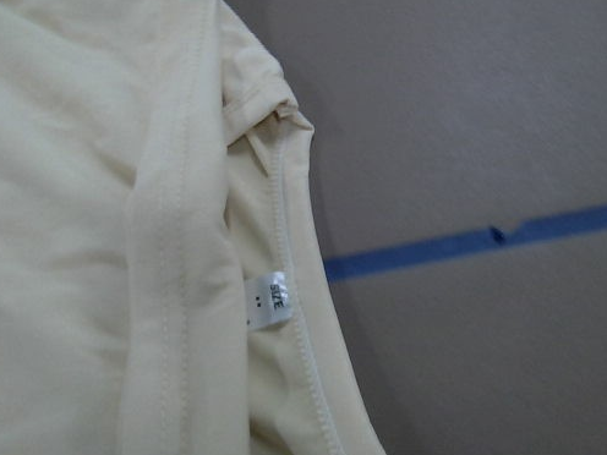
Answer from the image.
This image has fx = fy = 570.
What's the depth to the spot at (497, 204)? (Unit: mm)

215 millimeters

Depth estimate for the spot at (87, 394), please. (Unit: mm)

209 millimeters

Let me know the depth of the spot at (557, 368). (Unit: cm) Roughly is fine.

18 centimeters

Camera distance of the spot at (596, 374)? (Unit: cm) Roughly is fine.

18 centimeters

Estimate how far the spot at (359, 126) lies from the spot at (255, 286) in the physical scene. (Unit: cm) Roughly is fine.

9 centimeters

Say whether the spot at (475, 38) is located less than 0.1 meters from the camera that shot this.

nope

